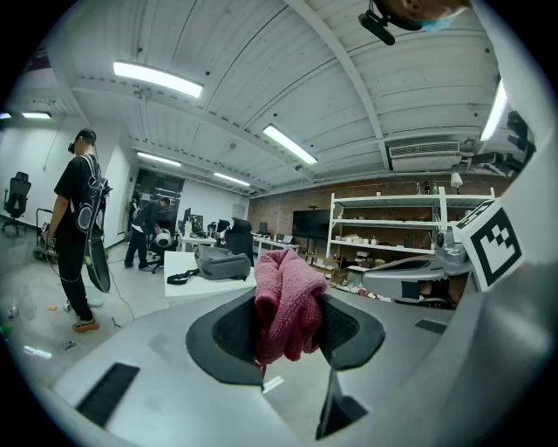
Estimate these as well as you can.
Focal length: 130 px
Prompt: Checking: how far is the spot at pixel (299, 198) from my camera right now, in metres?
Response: It's roughly 4.203m from the lens.

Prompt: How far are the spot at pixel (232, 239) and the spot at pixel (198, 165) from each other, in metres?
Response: Somewhere around 3.342m.

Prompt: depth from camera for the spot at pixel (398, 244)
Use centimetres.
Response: Depth: 212.6cm.

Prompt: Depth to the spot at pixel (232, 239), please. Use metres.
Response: Its depth is about 1.383m.

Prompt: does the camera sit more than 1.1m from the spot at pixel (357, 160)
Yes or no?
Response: Yes

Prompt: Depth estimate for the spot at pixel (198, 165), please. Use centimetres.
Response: It's 333.4cm away.

